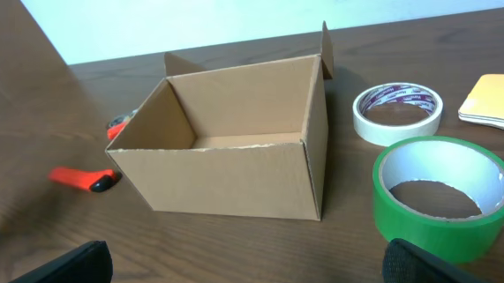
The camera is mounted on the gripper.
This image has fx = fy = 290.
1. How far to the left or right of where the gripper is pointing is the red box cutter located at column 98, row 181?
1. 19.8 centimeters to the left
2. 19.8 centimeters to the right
1
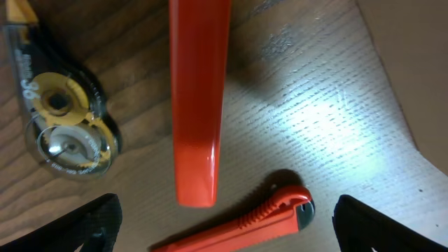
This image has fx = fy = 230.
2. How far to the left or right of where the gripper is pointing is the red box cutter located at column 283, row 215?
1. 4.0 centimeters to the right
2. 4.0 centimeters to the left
1
